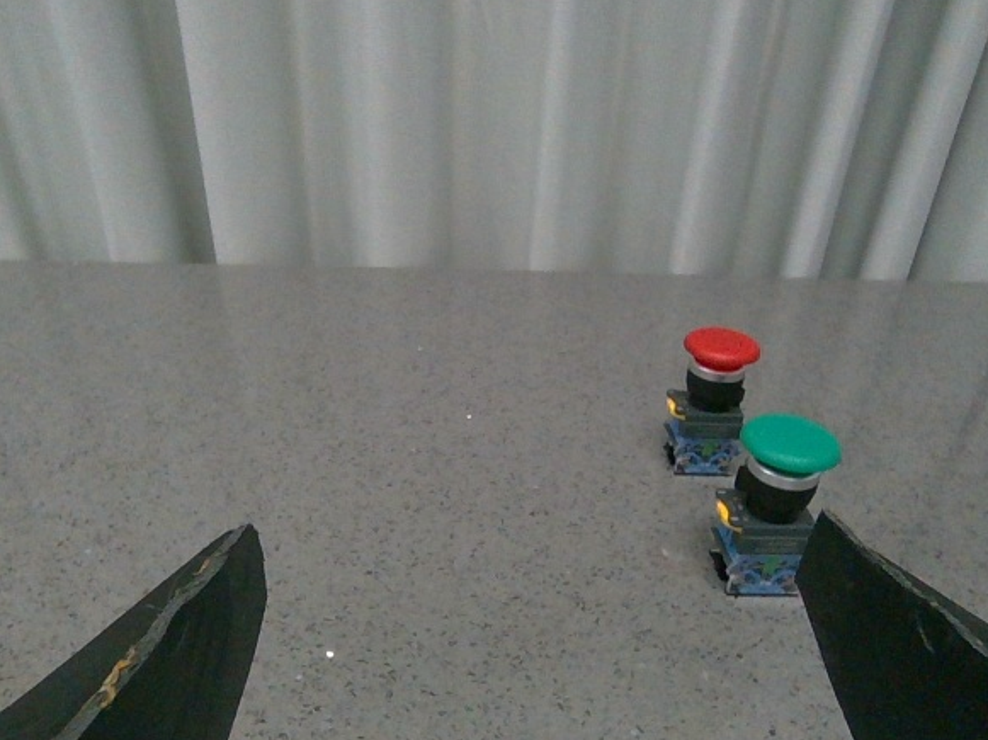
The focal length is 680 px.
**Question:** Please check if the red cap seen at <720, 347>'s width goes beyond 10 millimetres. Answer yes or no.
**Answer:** Yes

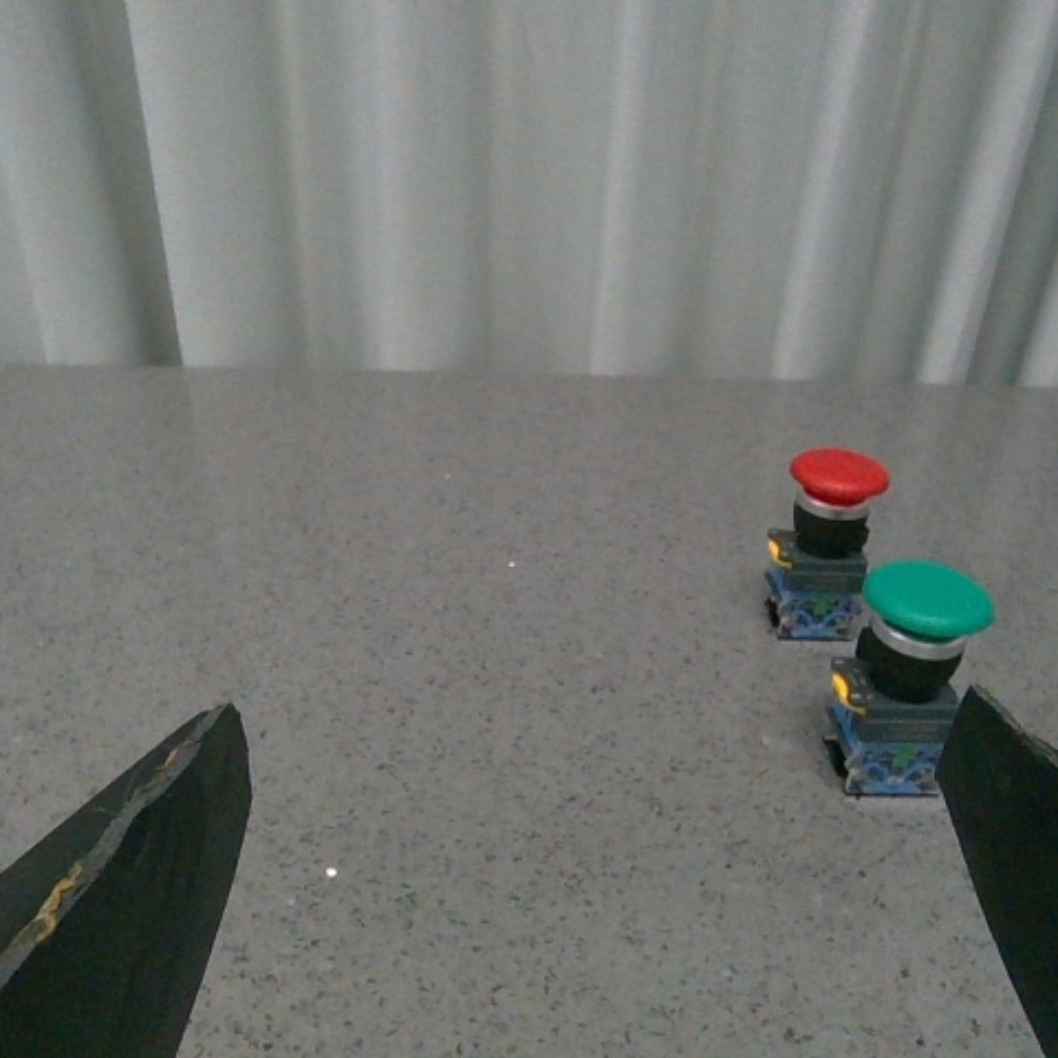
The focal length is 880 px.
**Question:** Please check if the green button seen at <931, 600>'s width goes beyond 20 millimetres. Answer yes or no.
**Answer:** Yes

